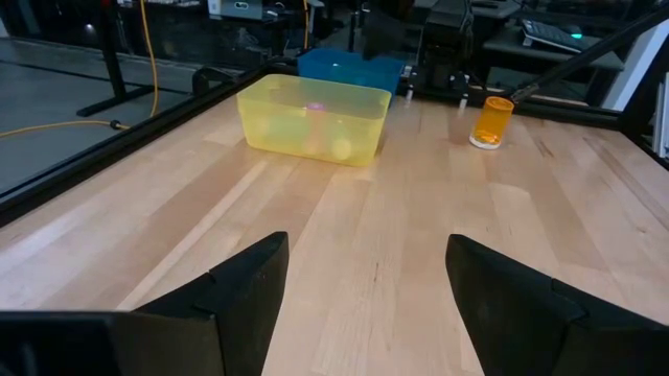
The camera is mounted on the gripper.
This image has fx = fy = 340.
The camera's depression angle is 33°.
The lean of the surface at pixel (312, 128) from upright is 4°.
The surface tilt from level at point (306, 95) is 72°.
